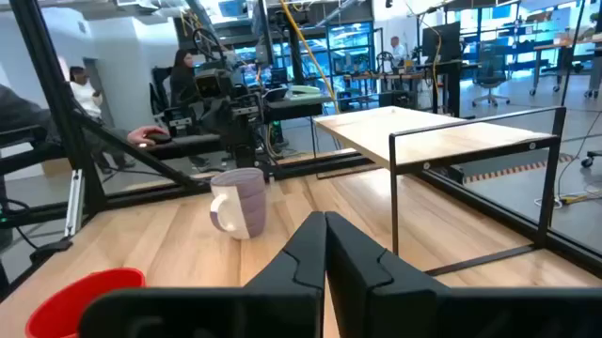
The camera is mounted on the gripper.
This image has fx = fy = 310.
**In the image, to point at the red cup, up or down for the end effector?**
down

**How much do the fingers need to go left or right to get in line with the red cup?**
222 mm left

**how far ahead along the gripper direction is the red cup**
around 102 mm

